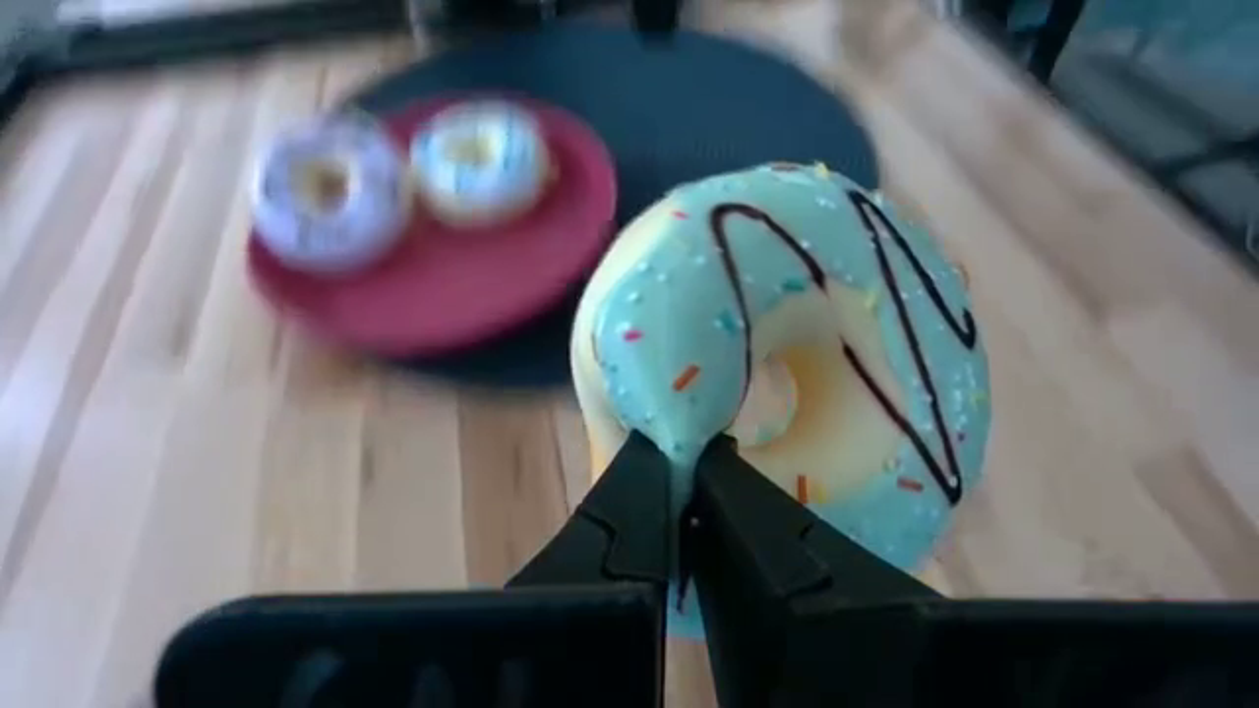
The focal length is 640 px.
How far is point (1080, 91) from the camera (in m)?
1.842
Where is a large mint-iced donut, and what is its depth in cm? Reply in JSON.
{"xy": [768, 276], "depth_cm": 11.4}
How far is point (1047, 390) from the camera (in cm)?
28.7
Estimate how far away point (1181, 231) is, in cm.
34.7
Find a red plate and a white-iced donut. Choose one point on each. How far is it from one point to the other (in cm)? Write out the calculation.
Red plate: at (465, 282), depth ≈ 33.8 cm
White-iced donut: at (329, 183), depth ≈ 32.9 cm
Offset in the image plane ≈ 8.5 cm
Depth offset = 33.8 - 32.9 = 0.9 cm
Straight-line distance = sqrt(offset in the image plane^2 + depth offset^2) = sqrt(8.5^2 + 0.9^2) = 8.5 cm
